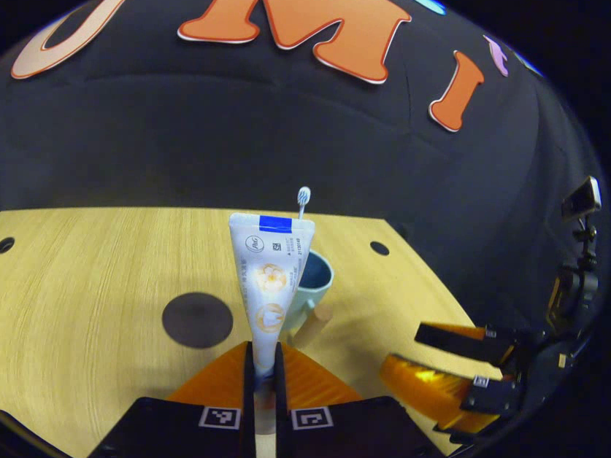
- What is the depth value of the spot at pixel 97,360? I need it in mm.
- 136 millimeters
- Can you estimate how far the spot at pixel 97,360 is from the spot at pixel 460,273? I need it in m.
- 1.523 meters
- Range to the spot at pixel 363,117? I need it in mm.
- 425 millimeters
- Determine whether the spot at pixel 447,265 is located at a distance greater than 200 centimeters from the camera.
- No
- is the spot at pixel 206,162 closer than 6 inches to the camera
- No
